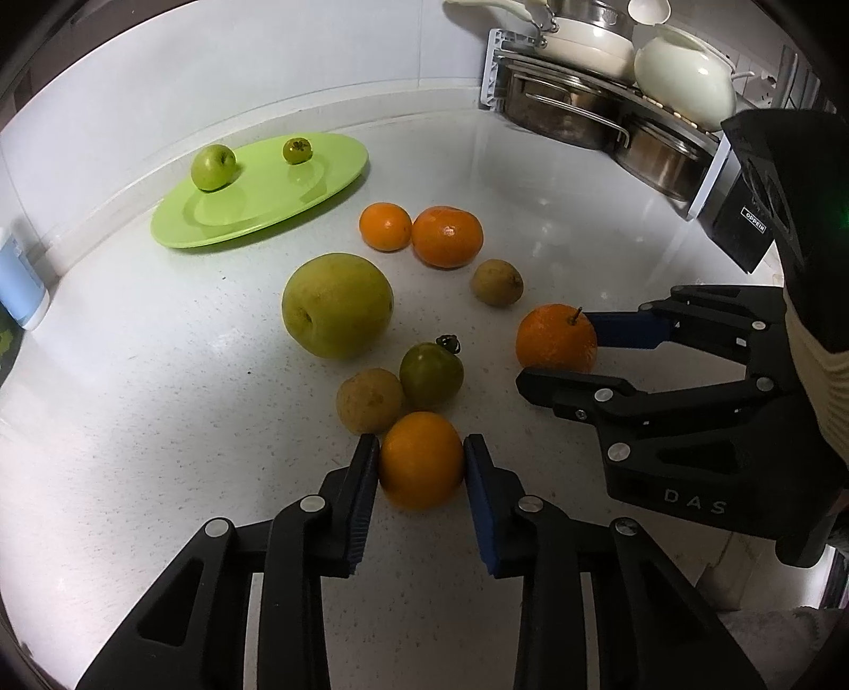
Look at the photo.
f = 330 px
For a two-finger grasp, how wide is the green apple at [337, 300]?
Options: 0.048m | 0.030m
0.048m
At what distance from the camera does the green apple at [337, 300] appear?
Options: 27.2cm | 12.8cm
12.8cm
